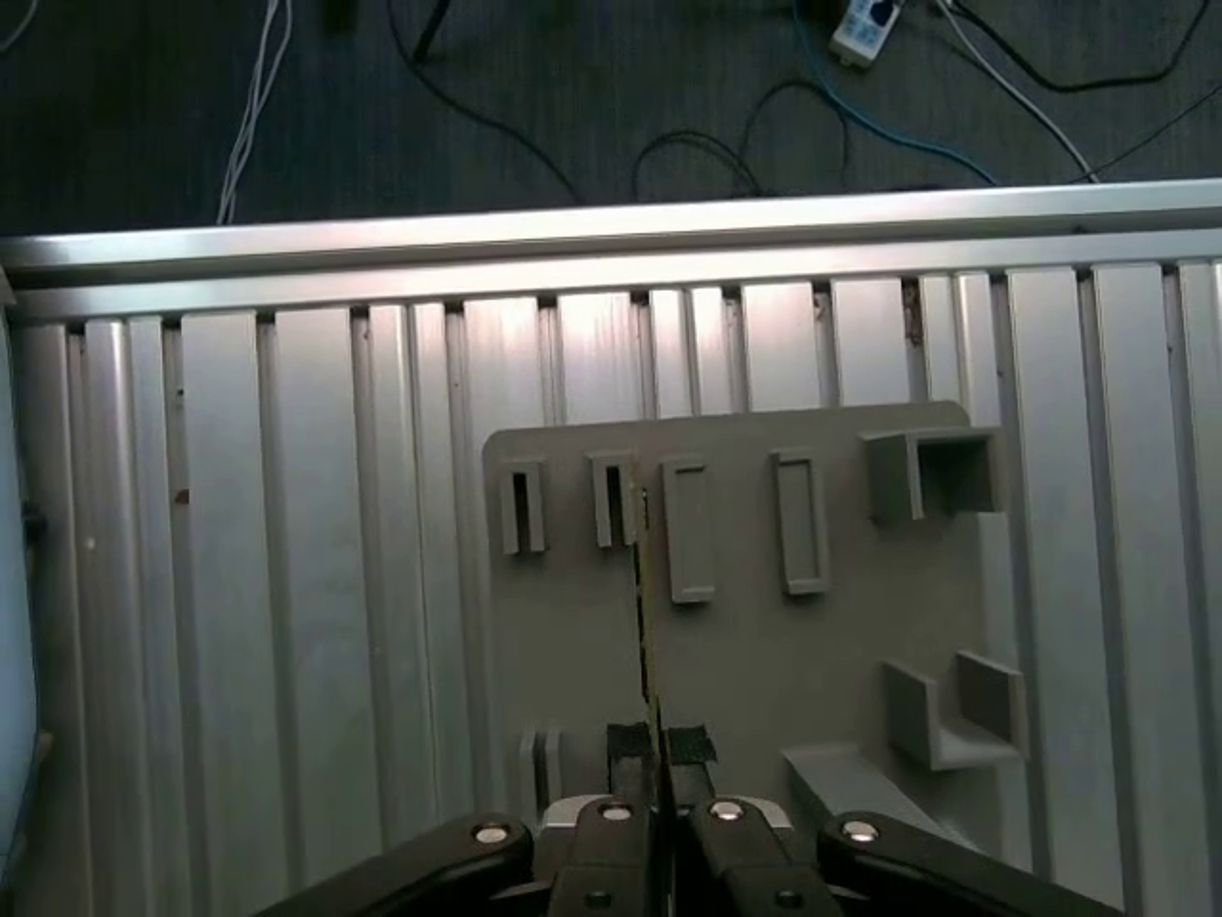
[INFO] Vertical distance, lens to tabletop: 322 mm
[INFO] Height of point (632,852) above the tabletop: 223 mm
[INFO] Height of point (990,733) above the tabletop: 31 mm
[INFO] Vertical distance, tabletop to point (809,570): 17 mm
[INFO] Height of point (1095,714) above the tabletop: 0 mm
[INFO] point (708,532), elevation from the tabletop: 17 mm
